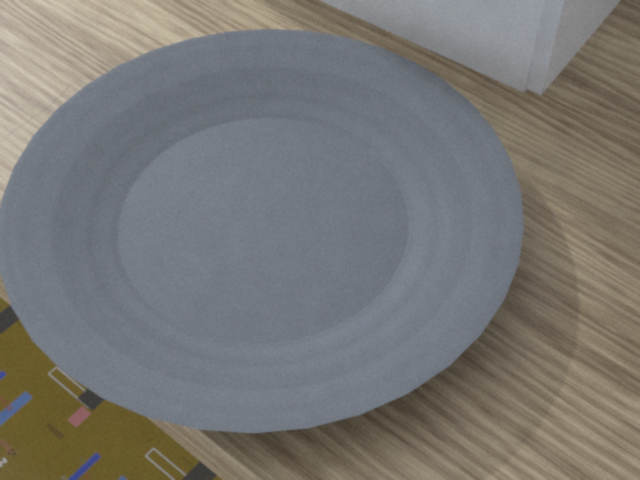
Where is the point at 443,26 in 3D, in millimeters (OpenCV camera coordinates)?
(68, -118, 516)

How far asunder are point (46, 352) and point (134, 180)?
11.4cm

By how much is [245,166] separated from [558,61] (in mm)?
181

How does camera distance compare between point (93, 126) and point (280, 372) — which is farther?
point (93, 126)

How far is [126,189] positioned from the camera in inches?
18.22

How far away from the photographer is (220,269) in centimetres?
43.3

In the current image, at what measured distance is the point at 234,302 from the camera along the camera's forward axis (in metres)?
0.421

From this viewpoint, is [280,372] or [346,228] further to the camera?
[346,228]

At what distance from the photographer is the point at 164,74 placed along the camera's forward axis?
49.7 centimetres

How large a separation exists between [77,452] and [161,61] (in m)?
0.720

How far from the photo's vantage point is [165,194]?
461 millimetres

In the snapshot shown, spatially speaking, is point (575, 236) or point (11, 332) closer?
point (575, 236)

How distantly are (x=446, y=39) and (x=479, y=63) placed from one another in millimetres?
23

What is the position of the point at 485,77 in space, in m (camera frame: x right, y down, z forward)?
(0.092, -0.090, 0.519)

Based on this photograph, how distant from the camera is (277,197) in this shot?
0.460m

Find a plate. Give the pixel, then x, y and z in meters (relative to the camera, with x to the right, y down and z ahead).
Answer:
(260,230), at (-0.028, -0.005, 0.447)

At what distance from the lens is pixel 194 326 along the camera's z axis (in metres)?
0.413

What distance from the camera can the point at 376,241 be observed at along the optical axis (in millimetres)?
442
